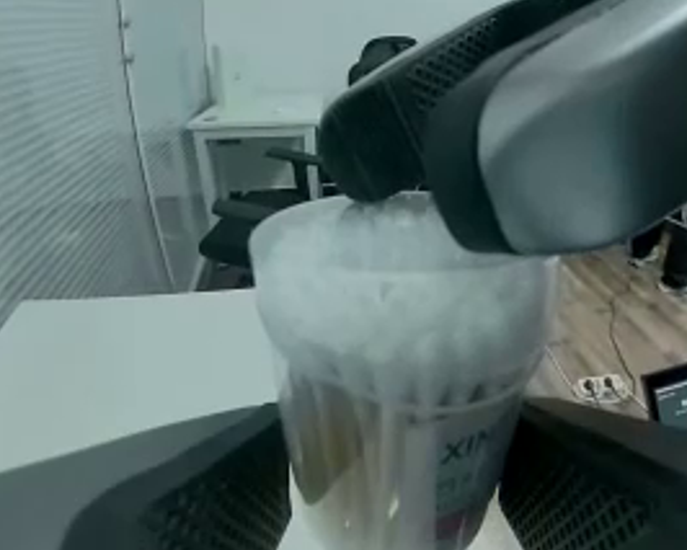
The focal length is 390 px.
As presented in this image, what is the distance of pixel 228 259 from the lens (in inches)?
50.43

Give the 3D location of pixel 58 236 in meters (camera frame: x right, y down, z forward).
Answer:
(-0.604, -0.065, 0.740)

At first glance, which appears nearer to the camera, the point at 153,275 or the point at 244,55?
the point at 153,275

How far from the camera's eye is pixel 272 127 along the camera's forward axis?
63.09 inches

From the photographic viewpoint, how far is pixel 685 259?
1.71 metres

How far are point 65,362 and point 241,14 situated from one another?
2037 millimetres

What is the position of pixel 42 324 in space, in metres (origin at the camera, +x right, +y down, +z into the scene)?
(-0.474, 0.089, 0.552)

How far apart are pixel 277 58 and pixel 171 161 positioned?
1.00 meters

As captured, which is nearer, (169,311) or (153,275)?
(169,311)

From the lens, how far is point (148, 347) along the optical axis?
52.4cm

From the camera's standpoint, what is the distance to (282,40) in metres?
1.94

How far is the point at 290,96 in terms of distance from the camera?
2060mm

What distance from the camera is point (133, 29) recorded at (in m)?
0.98

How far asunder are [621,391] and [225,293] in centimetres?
143.5

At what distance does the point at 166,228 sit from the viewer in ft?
4.54

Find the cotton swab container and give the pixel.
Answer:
(388, 437)

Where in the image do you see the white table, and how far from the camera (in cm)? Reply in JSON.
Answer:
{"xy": [76, 362], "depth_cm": 49.3}

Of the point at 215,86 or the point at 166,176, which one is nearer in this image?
the point at 166,176

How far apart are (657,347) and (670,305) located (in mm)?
388
